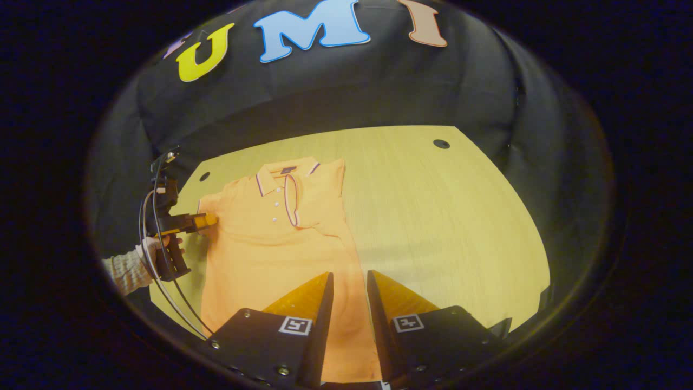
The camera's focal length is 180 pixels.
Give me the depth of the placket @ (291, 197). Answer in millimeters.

about 343 millimeters

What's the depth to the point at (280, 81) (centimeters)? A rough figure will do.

about 41 centimeters

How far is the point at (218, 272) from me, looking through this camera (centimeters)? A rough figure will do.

about 24 centimeters

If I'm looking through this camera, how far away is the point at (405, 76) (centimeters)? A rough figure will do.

about 40 centimeters

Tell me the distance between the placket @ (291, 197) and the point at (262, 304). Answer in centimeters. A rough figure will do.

about 24 centimeters

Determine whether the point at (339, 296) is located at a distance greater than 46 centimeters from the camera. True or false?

false

